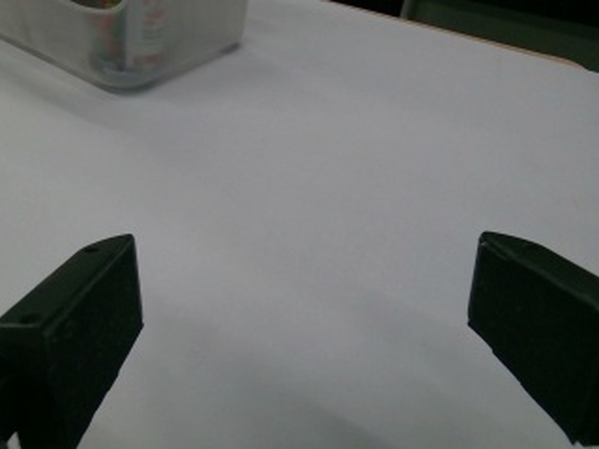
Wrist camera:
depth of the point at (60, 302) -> 6.4 centimetres
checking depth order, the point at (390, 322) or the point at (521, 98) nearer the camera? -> The point at (390, 322)
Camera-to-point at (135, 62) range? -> 23.5 centimetres
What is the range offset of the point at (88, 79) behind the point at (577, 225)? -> 3.7 centimetres
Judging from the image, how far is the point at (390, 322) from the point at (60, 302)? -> 12.0 centimetres
